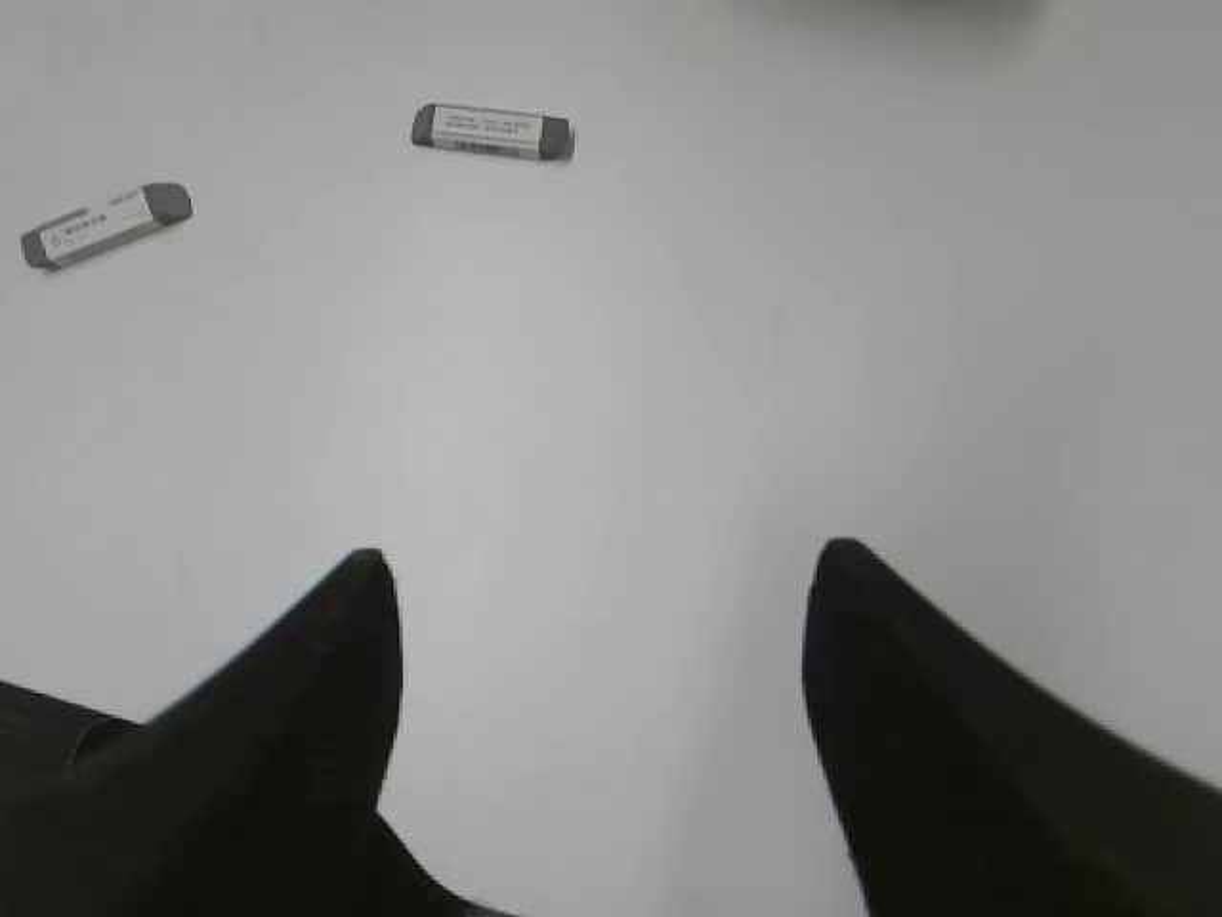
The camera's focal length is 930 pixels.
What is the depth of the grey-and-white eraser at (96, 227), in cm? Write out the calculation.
Physical span ≈ 6.5 cm
Opposite edges: (26, 255), (186, 192)
Span in pixels = √((186 − 26)² + (255 − 192)²) = 172 px
Depth = focal length × physical span ÷ span in pixels = 930 × 6.5 ÷ 172 = 35.1 cm
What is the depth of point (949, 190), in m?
0.37
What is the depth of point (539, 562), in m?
0.36
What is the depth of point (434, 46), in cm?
39.1
